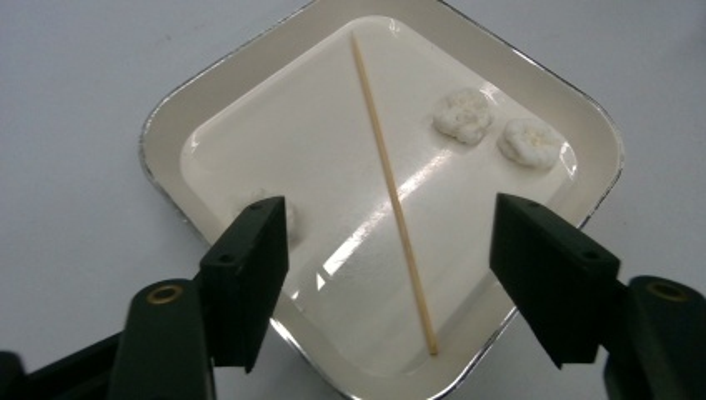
What depth would a depth sensor at the camera report for the thin wooden skewer seen at (392, 187)? In mm, please. Tell me briefly.
=> About 147 mm.
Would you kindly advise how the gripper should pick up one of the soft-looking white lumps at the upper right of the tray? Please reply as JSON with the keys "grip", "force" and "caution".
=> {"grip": "close the jaws around opposite sides of one lump", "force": "gentle", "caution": "avoid squashing it or knocking the lump beside it"}
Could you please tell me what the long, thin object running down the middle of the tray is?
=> It is a thin wooden stick with a pointed end, like a skewer.
Guess how far pixel (561, 87) is from the lens. In mm, please. Tell me briefly.
=> Estimated at 152 mm.
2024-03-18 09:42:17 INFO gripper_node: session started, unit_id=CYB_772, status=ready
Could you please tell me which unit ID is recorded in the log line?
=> The unit ID recorded in the log line is CYB_772.
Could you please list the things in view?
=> White tray, wooden stick, white lumps, black gripper jaws, pale surface
